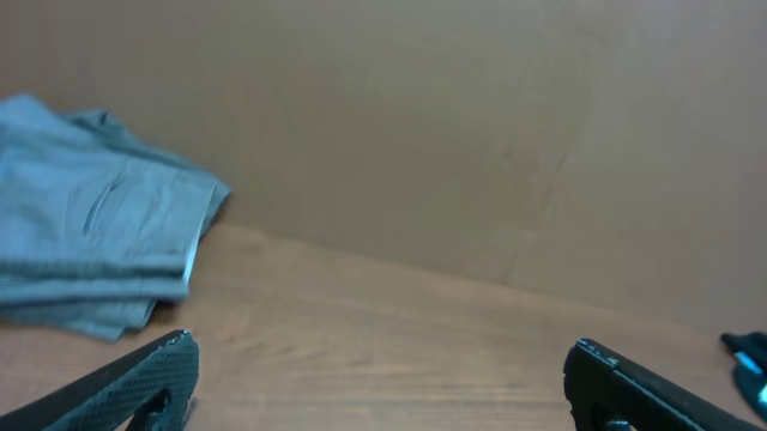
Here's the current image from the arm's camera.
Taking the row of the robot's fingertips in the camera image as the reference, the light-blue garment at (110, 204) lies above it.
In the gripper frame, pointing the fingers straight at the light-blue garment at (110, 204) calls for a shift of 11.5 in left and 3.8 in down.
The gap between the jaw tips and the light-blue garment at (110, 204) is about 17.0 in.
